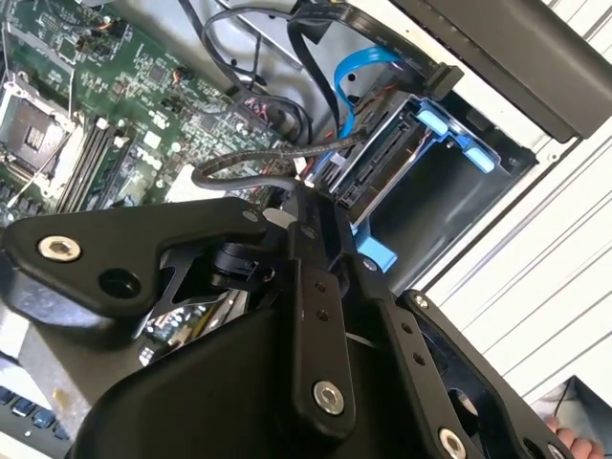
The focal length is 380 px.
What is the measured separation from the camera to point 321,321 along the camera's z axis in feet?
0.27

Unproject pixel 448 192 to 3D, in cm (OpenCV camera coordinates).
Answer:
(9.4, -2.3, 24.8)

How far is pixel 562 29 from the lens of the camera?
0.16 meters

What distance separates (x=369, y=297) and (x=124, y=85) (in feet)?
1.07

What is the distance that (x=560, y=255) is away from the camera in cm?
36.3

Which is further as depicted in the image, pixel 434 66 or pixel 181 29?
pixel 181 29

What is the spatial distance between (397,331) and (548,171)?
0.14 meters

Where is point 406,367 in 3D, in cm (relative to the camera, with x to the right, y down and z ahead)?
(2.2, 3.0, 8.0)

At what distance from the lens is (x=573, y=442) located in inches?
23.08

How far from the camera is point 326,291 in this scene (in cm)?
9.3

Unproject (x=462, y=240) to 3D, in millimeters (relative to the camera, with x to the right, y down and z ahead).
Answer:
(83, 7, 199)

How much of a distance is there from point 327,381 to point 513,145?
16.5cm

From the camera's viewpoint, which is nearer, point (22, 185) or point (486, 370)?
point (486, 370)

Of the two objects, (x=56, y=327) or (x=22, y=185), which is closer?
(x=56, y=327)

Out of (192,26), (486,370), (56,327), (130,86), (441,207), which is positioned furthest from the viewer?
(130,86)

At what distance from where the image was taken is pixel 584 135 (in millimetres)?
168

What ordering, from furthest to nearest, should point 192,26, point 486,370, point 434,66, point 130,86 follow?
point 130,86, point 192,26, point 434,66, point 486,370

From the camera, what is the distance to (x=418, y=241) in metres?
0.25

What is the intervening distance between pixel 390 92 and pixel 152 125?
22.9cm

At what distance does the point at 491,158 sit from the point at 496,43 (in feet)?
0.18

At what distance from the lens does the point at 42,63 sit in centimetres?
33.7

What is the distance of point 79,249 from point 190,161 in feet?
0.97

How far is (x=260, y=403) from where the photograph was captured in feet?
0.22
